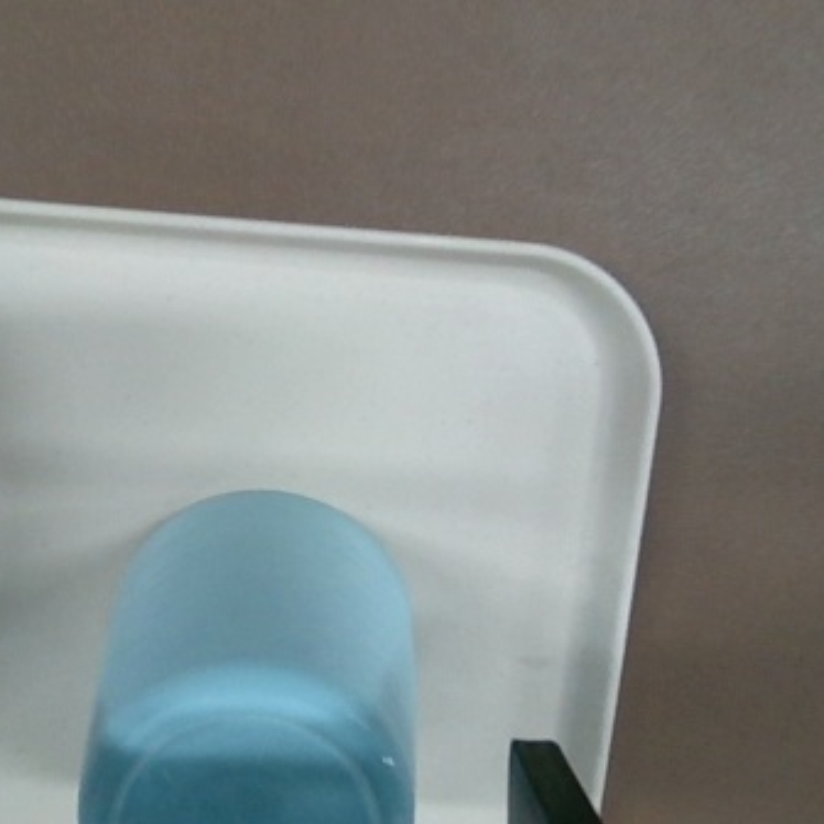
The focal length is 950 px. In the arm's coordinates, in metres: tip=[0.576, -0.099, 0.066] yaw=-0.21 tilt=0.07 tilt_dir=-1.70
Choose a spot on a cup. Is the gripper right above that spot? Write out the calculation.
Cup: at (248, 771)
Where the gripper would land: (232, 762)
Gap right in the picture: about 0.004 m
Gap up in the picture: about 0.009 m
Picture right, in the arm's axes = (cos(yaw), sin(yaw)) = (cos(-0.21), sin(-0.21)) = (0.978, -0.208)
Picture up, in the arm's axes = (-sin(yaw), cos(yaw)) = (0.208, 0.978)
Move = gap right * picture right + gap up * picture up = 0.004 * (0.978, -0.208) + 0.009 * (0.208, 0.978) = (0.006, 0.008) m
New position = tip + move = (0.576, -0.099) + (0.006, 0.008) = (0.582, -0.091) m
Length of the move = sqrt(0.006^2 + 0.008^2) = 0.010 m
Lined up (within 0.02 m)? 0.010 < 0.02, so yes
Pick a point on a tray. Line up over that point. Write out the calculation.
Tray: at (25, 378)
Where the gripper would land: (232, 762)
Gap right in the picture: about -0.051 m
Gap up in the picture: about 0.058 m
Picture right, in the arm's axes = (cos(yaw), sin(yaw)) = (cos(-0.21), sin(-0.21)) = (0.978, -0.208)
Picture up, in the arm's axes = (-sin(yaw), cos(yaw)) = (0.208, 0.978)
Move = gap right * picture right + gap up * picture up = -0.051 * (0.978, -0.208) + 0.058 * (0.208, 0.978) = (-0.038, 0.067) m
New position = tip + move = (0.576, -0.099) + (-0.038, 0.067) = (0.538, -0.032) m
Length of the move = sqrt((-0.038)^2 + 0.067^2) = 0.077 m
Lined up before moving (within 0.02 m)? 0.077 >= 0.02, so no
